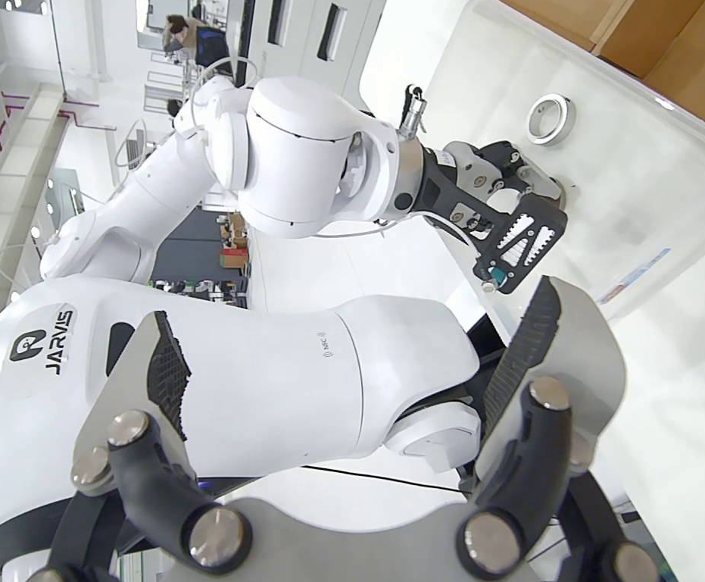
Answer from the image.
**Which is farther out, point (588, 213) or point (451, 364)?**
Point (451, 364)

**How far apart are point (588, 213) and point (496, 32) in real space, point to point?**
About 8.5 in

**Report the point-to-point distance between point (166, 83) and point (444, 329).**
About 231.7 in

